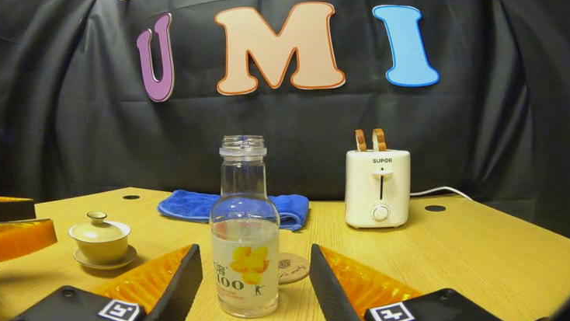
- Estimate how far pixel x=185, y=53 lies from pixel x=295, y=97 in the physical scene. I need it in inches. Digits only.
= 16.7
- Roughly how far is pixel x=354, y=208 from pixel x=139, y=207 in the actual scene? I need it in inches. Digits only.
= 21.5
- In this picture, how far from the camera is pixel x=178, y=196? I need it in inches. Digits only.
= 24.2
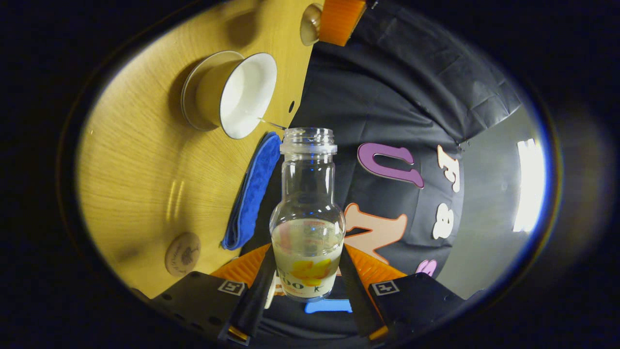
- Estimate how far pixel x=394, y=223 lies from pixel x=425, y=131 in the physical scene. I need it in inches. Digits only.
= 24.3
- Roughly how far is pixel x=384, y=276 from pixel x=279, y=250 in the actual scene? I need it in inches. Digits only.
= 3.2
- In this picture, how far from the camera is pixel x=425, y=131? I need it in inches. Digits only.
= 26.0
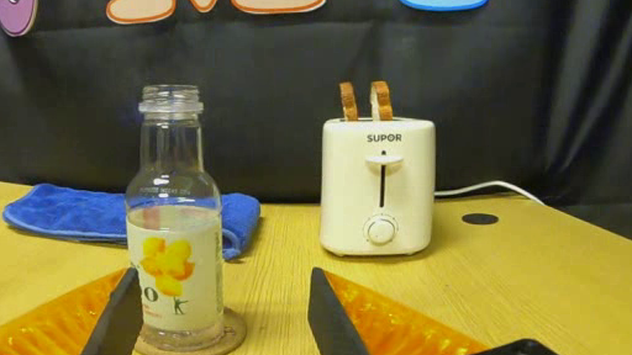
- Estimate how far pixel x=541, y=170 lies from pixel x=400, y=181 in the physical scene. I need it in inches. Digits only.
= 16.4
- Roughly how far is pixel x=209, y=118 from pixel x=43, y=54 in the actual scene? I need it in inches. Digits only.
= 14.6
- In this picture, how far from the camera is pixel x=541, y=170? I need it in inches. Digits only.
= 25.3
